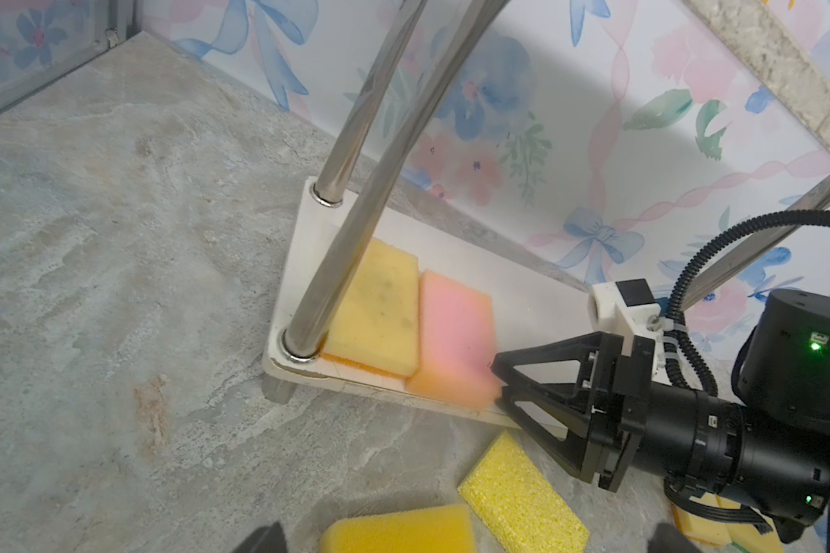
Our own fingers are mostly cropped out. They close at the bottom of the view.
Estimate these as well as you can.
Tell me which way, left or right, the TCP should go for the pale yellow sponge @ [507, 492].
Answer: right
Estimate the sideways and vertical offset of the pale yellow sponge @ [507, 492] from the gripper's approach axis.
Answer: 41 mm right, then 231 mm down
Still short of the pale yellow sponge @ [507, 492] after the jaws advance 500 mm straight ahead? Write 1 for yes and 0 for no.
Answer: 0
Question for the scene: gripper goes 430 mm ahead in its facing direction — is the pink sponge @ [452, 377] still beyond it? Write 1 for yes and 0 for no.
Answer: 0
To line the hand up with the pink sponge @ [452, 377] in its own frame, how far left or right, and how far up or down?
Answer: 7 mm left, then 109 mm down
